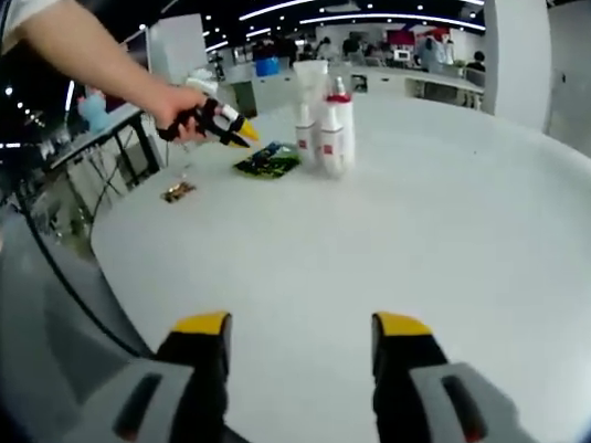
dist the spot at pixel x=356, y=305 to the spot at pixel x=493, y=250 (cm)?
19.1 centimetres

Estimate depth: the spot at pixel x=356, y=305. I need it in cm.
19.6 centimetres

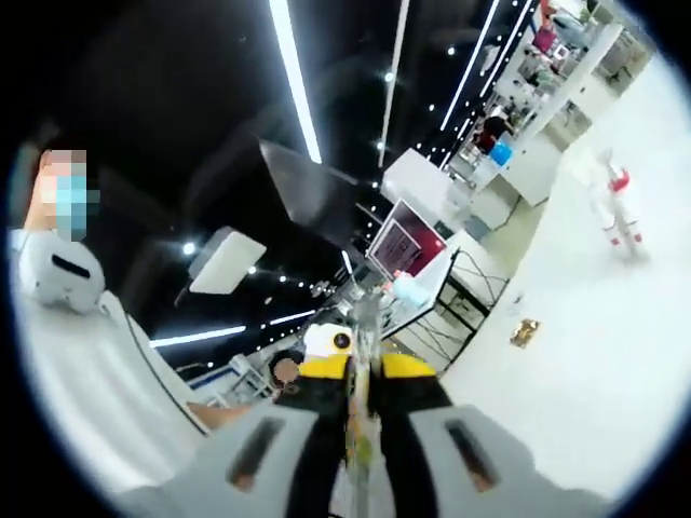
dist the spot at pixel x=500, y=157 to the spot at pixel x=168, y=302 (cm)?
504.8 centimetres

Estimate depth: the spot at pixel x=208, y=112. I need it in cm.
132.3 centimetres

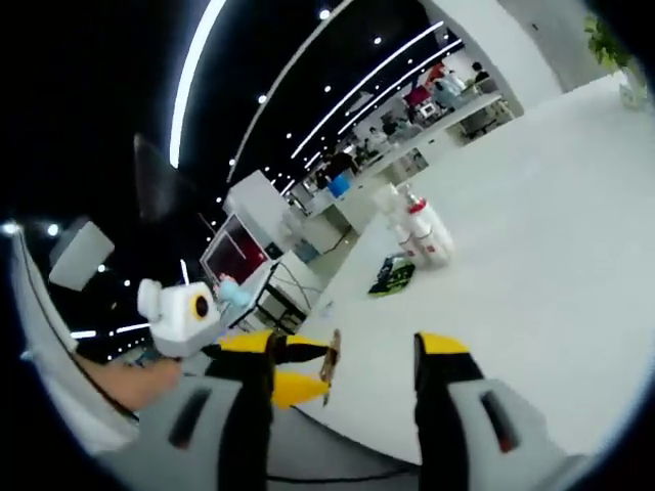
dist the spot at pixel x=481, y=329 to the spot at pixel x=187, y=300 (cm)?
33.9 centimetres

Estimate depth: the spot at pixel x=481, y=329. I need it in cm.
22.2 centimetres

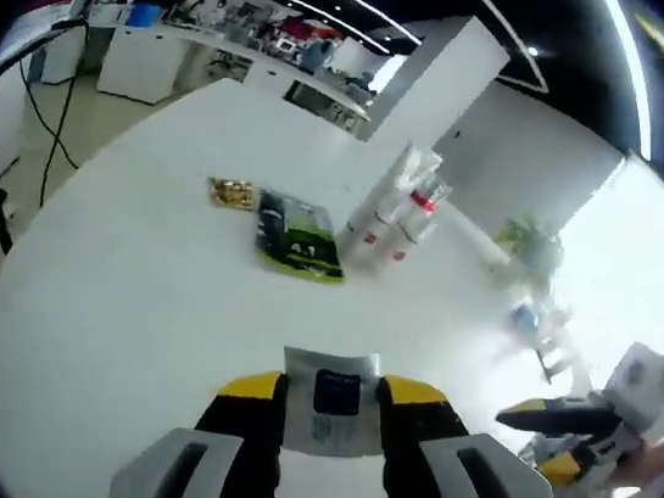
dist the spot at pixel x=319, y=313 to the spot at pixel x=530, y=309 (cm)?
86.5 centimetres

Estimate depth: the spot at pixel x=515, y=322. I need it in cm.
70.9 centimetres

